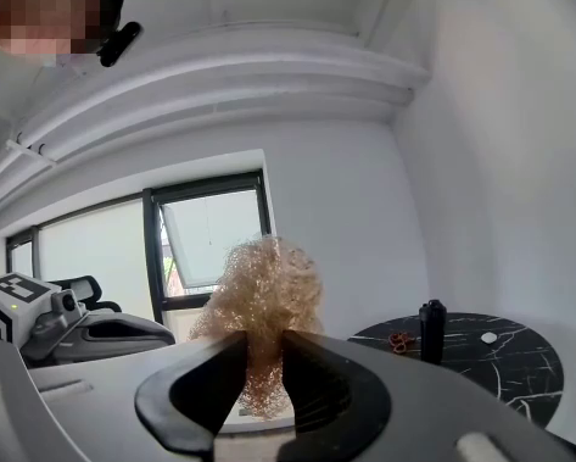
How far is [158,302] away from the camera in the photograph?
42.07 inches

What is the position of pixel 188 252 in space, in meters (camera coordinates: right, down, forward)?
(-0.810, 0.175, 1.350)

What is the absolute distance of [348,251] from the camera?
1.09 m

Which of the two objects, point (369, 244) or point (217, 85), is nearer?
point (217, 85)

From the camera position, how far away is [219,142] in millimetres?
1045

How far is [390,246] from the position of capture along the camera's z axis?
113.9 centimetres

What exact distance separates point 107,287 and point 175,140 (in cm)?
137.4

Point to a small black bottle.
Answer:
(430,329)

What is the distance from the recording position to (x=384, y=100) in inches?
40.98

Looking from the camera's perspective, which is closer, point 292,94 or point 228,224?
point 292,94

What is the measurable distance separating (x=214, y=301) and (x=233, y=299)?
14 mm

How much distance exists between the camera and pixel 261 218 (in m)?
1.35

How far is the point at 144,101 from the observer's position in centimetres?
70.5

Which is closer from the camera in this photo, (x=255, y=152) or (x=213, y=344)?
(x=213, y=344)

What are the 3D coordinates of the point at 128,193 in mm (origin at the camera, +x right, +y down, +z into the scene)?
(-1270, -326, 1149)

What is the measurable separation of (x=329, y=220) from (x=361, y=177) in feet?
1.24

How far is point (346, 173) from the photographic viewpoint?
1.15 m

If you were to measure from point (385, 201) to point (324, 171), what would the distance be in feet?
1.51
